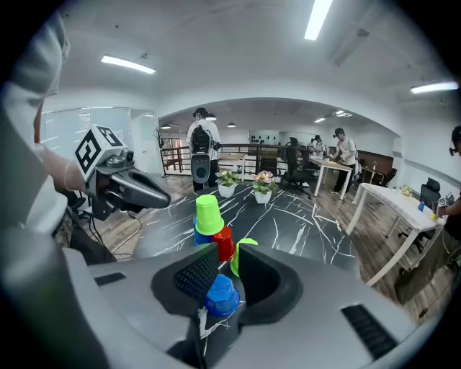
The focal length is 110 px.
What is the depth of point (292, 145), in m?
1.757
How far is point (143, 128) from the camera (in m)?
2.765
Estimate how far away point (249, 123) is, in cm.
408.7
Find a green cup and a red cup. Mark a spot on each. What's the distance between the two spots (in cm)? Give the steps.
Green cup: at (210, 223), depth ≈ 23.8 cm
Red cup: at (226, 248), depth ≈ 24.5 cm
Difference across the image ≈ 7.4 cm
Depth difference = 24.5 − 23.8 = 0.7 cm
Total distance = √(difference across the image² + depth difference²) = √(7.4² + 0.7²) = 7.4 cm
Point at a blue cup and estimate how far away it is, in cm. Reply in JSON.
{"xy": [200, 238], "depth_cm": 28.7}
